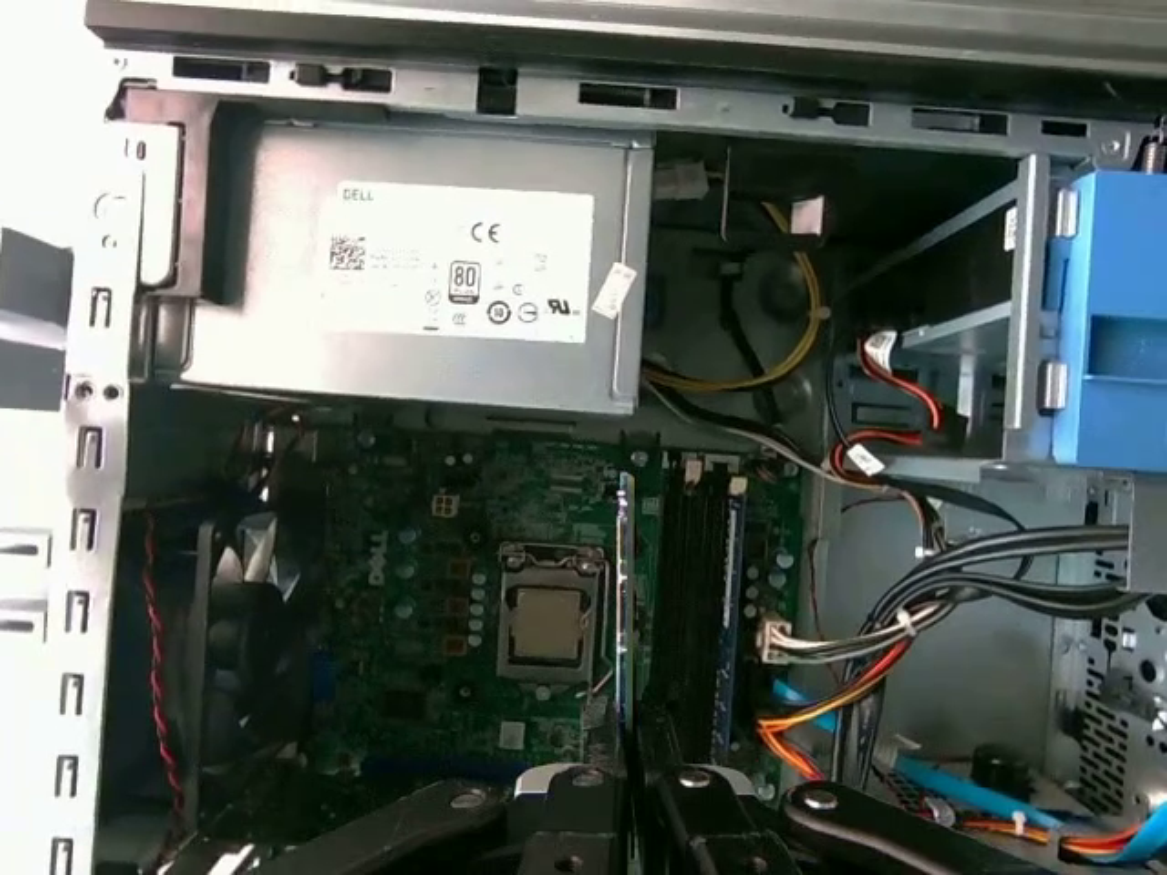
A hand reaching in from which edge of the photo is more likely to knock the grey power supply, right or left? left
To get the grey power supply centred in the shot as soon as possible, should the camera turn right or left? left
